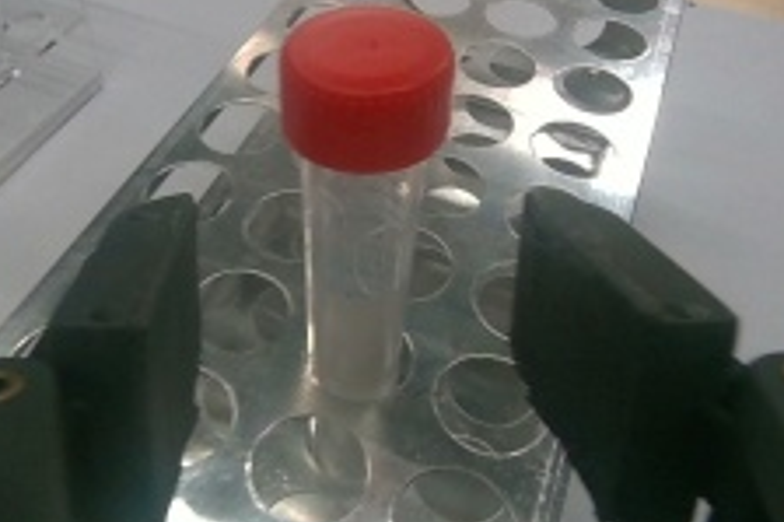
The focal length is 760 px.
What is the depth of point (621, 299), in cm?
7.6
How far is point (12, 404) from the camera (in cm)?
6.9
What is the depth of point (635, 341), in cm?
7.4
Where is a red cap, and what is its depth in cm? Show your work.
Position in the image: (369, 54)
Edge pixels: (281, 91), (449, 91)
Size in the image = 449 − 281 = 168 px
Physical size ≈ 1.9 cm
Depth = focal length × physical size / size in the image = 760 × 1.9 / 168 = 8.6 cm
